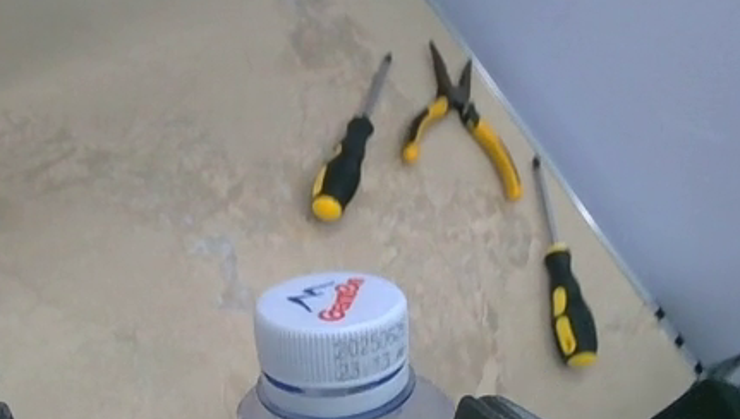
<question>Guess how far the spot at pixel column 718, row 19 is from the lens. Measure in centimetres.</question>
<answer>62 cm</answer>
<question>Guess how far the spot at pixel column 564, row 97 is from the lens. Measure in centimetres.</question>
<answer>73 cm</answer>
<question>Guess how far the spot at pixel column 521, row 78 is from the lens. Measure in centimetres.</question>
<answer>75 cm</answer>
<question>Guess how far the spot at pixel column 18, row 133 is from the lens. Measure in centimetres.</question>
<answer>43 cm</answer>
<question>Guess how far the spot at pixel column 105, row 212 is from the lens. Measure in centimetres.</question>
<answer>44 cm</answer>
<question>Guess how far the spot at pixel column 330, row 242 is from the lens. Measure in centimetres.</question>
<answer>52 cm</answer>
